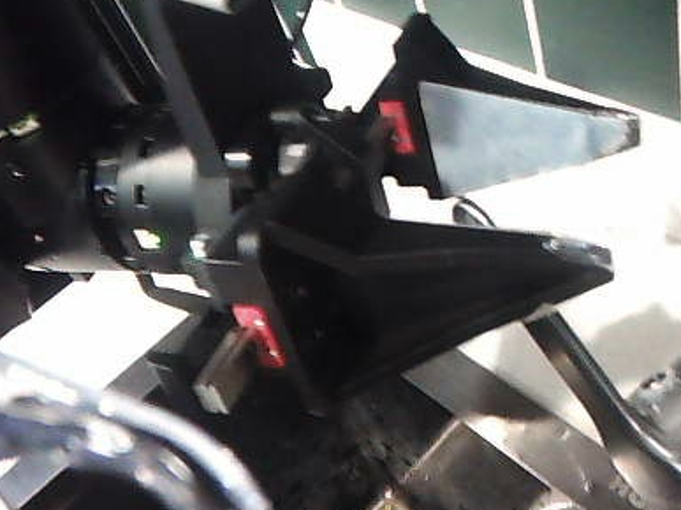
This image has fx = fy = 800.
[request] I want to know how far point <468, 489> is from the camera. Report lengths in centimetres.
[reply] 39.1
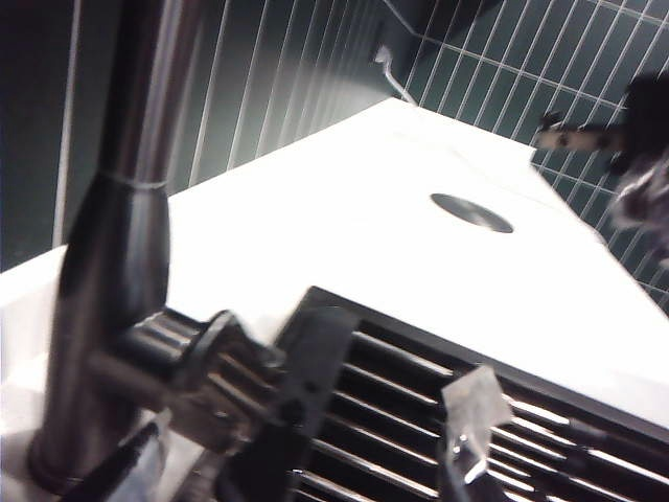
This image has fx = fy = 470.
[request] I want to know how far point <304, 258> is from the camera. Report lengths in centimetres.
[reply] 49.1
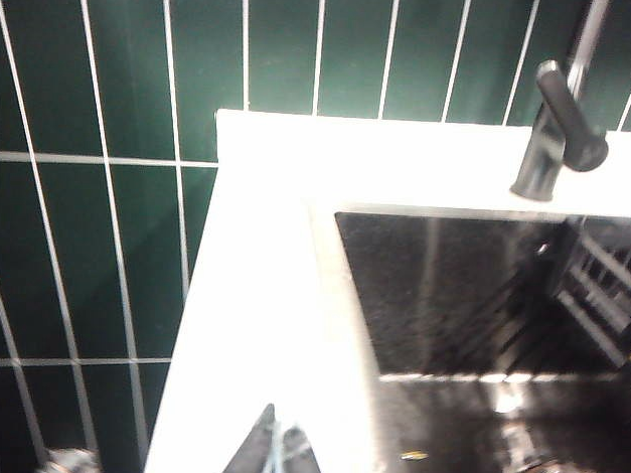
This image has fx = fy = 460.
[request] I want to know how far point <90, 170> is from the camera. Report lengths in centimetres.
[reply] 52.9
